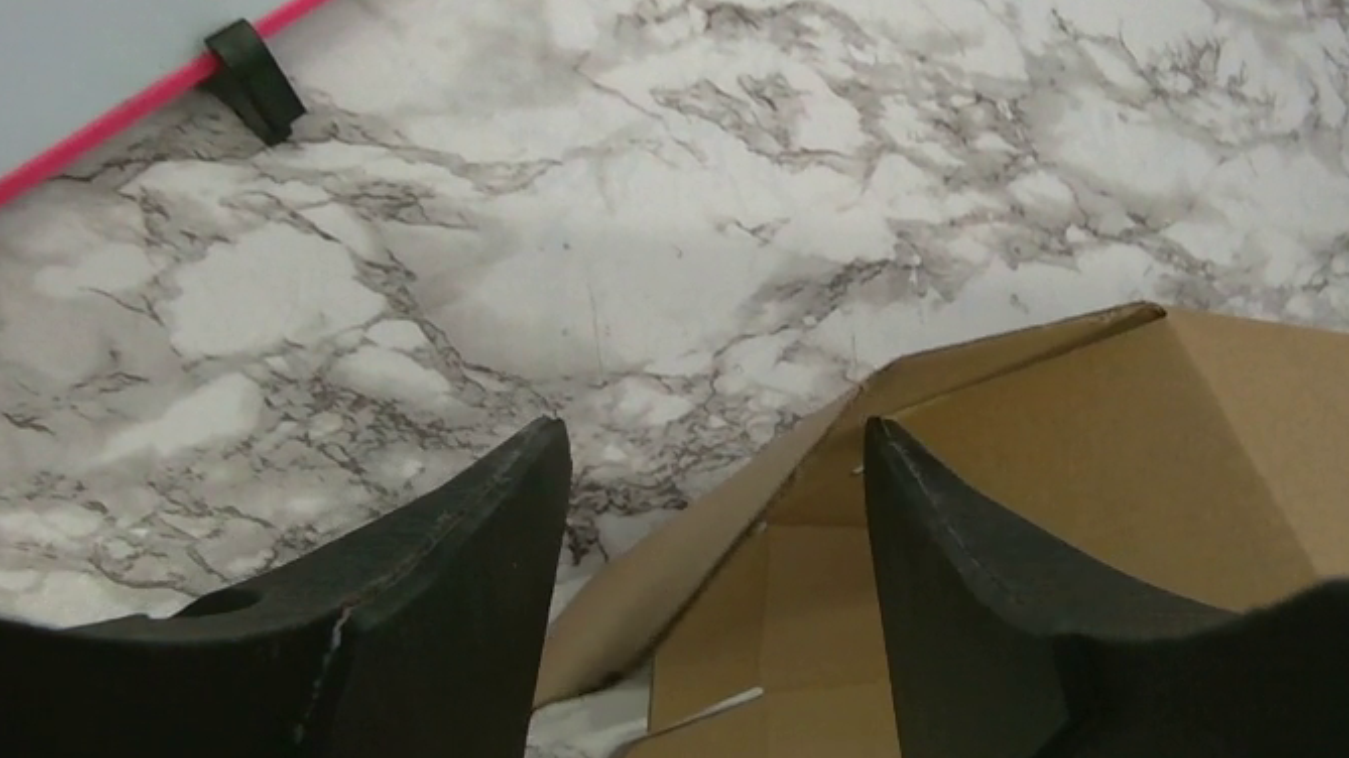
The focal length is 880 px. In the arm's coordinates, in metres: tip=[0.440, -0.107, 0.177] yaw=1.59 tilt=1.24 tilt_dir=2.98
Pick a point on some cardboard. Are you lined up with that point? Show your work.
Cardboard: at (1255, 458)
Going straight down, the gripper lands at: (507, 524)
Gap right in the image ≈ 0.078 m
Gap up in the image ≈ -0.005 m (as if seen from straight overhead; perspective puts the point's pixel above the landing spot)
Image right, in the arm's axes = (cos(yaw), sin(yaw)) = (cos(1.59), sin(1.59)) = (-0.019, 1.000)
Image up, in the arm's axes = (-sin(yaw), cos(yaw)) = (-1.000, -0.019)
Move = gap right · image right + gap up · image up = 0.078 · (-0.019, 1.000) + (-0.005) · (-1.000, -0.019) = (0.004, 0.078) m
New position = tip + move = (0.440, -0.107) + (0.004, 0.078) = (0.444, -0.029) m
Length of the move = √(0.004² + 0.078²) = 0.078 m
Lined up (within 0.02 m)? 0.078 ≥ 0.02, so no
